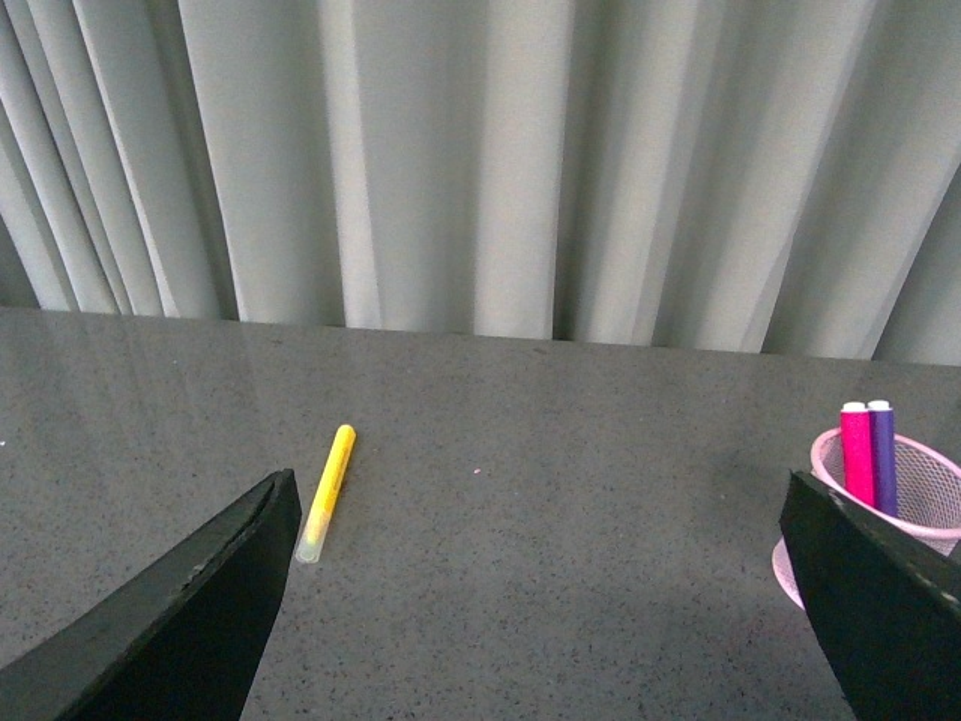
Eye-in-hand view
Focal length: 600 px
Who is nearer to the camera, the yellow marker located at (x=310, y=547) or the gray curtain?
The yellow marker

